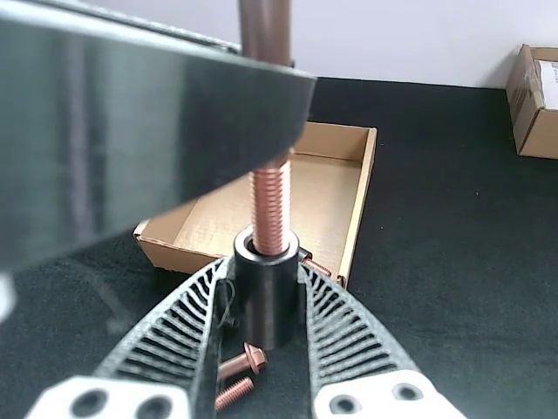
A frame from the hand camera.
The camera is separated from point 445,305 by 0.273 m.
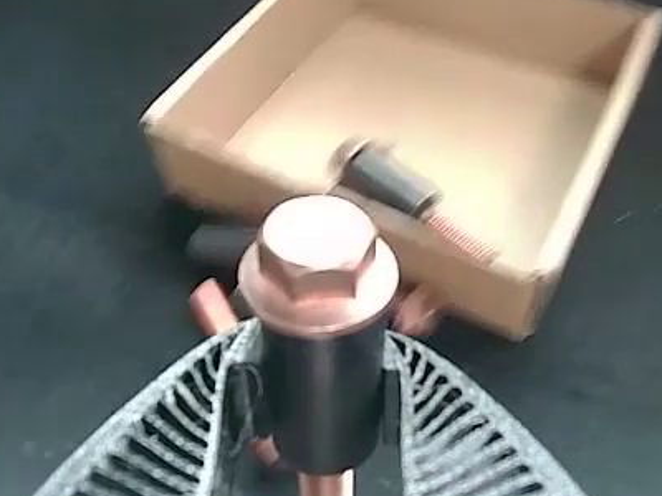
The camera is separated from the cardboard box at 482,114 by 0.344 m.
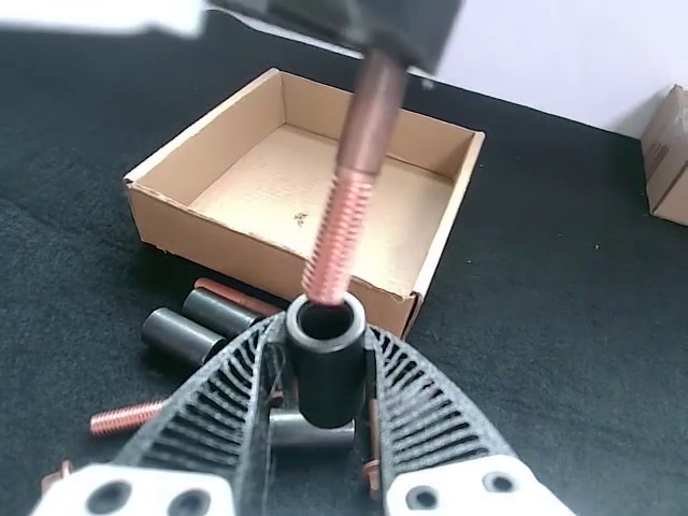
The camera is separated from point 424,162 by 0.348 m.
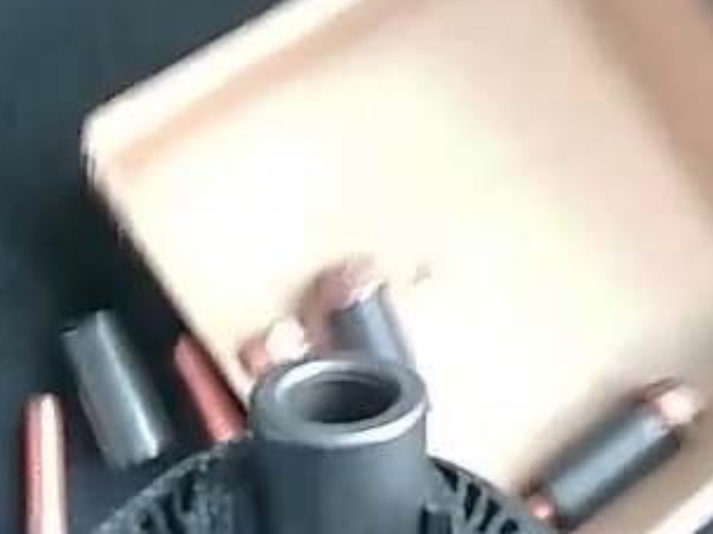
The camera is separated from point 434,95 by 0.303 m.
